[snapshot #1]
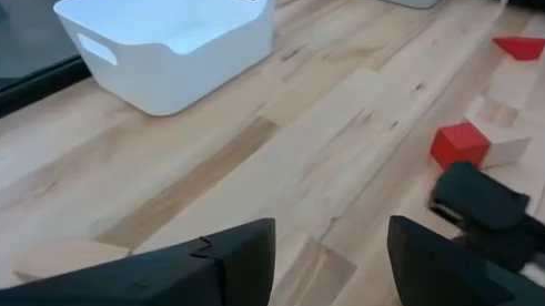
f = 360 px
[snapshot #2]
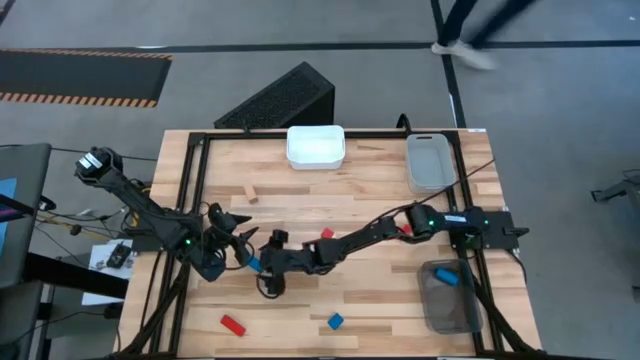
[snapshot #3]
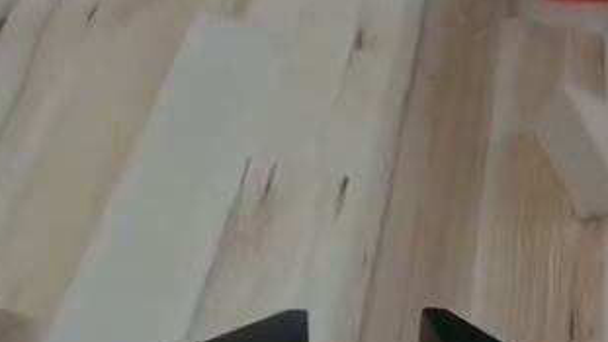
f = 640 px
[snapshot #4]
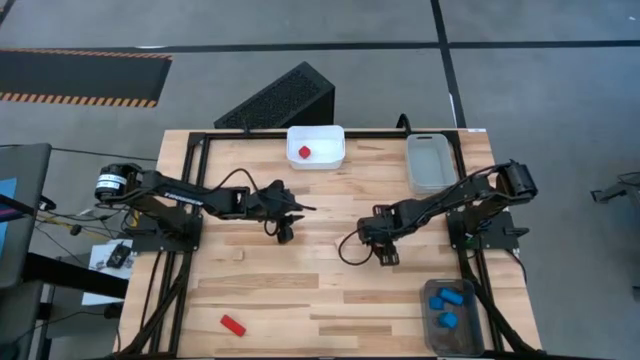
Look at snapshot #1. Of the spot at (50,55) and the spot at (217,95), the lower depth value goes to the spot at (217,95).
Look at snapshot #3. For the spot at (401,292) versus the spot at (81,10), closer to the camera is the spot at (401,292).
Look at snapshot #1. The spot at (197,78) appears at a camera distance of 368 mm.
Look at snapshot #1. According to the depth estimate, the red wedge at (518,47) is 440 mm from the camera.
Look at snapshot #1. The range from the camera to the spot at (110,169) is 319 mm.
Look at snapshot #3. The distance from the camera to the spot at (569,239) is 222 mm.
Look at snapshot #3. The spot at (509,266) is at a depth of 216 mm.
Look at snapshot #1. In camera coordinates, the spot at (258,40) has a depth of 420 mm.
